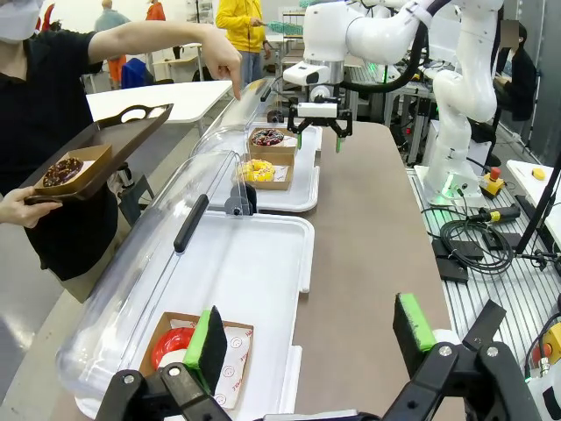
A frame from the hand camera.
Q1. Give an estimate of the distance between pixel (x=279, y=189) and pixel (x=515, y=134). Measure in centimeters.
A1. 397.0 cm.

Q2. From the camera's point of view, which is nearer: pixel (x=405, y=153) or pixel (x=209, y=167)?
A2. Pixel (x=209, y=167).

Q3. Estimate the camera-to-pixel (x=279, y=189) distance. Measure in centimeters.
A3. 72.9 cm.

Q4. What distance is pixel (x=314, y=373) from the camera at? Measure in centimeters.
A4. 40.6 cm.

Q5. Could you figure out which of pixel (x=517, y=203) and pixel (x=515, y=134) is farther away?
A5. Pixel (x=515, y=134).

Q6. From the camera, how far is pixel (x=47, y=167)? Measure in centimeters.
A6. 51.3 cm.

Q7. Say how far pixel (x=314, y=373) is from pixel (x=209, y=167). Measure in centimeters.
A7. 34.7 cm.

